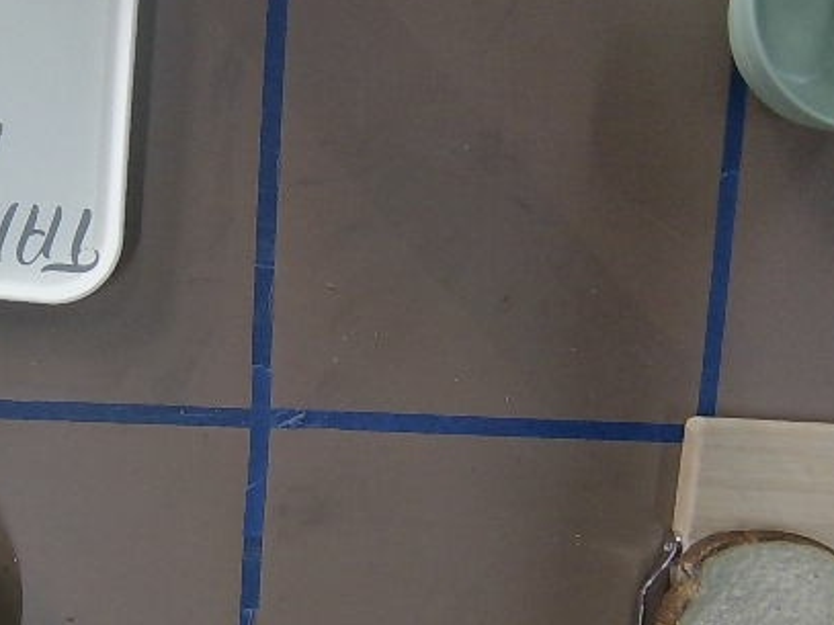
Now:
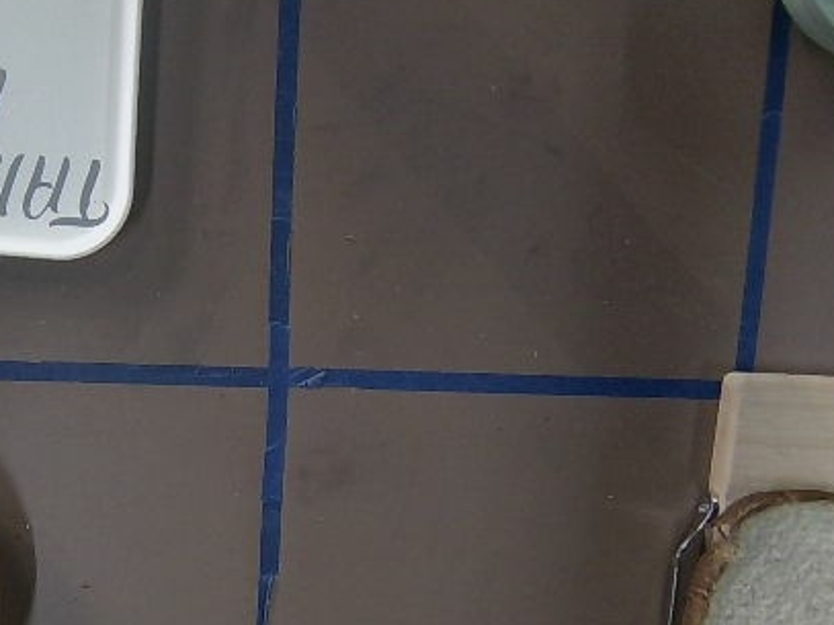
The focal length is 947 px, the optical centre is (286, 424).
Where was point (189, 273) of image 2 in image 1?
[176, 318]
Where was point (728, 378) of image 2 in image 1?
[690, 422]
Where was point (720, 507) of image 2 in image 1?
[683, 546]
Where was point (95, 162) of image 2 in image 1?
[86, 211]
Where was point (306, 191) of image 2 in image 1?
[288, 241]
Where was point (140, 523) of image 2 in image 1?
[125, 558]
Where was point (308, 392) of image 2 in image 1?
[289, 432]
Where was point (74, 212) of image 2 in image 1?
[66, 258]
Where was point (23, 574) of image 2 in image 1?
[10, 607]
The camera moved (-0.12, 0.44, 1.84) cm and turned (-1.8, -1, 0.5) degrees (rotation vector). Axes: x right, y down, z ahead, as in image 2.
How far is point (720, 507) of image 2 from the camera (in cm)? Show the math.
Same point in image 1: (683, 546)
Lens distortion: small
With the camera's turn undone = (683, 546) rotated by (1.8, 1, -0.5) degrees = (702, 513)
Parallax in x = 702 − 720 = -18 px
Pixels from centre = 702 − 286 = 416 px
Depth = (focal length × move right − pixels from centre × move ahead) / parallax = (947 × (-0.12) − 416 × 1.84) / (-18) = (-113.64 − 765.44) / (-18) = -879.08 / (-18) = 48.8 cm
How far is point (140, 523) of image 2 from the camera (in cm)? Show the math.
Same point in image 1: (125, 558)
Lens distortion: small
With the camera's turn undone = (125, 558) rotated by (1.8, 1, -0.5) degrees = (144, 529)
Parallax in y = 529 − 523 = 6 px, too small to triangulate
Depth by eye ≈ 47.5 cm
